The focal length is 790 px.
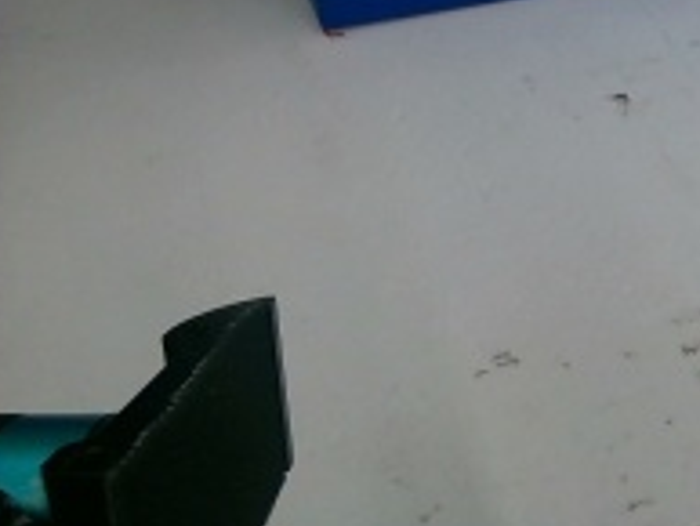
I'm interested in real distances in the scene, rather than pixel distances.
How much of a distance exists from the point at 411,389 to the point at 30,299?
139 millimetres

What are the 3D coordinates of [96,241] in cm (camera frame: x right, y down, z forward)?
(-9.1, -0.8, 31.7)

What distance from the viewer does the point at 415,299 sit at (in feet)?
0.938

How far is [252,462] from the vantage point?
9.5 centimetres

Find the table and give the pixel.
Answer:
(469,270)

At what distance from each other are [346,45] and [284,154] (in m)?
0.073

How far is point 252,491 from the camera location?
9.5 centimetres

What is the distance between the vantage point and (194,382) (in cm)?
8.4

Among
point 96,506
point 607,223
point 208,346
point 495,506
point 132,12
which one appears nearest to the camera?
point 96,506

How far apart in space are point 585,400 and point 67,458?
0.210 m

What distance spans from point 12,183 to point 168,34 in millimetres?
100

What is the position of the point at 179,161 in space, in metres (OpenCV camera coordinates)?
(-0.066, -0.040, 0.338)

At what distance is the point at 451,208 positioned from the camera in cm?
30.9

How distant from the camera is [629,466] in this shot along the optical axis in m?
0.238

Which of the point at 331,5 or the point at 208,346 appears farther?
the point at 331,5

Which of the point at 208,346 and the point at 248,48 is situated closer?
the point at 208,346

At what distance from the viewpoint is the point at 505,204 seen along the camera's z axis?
0.308 metres

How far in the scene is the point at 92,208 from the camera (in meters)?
0.327
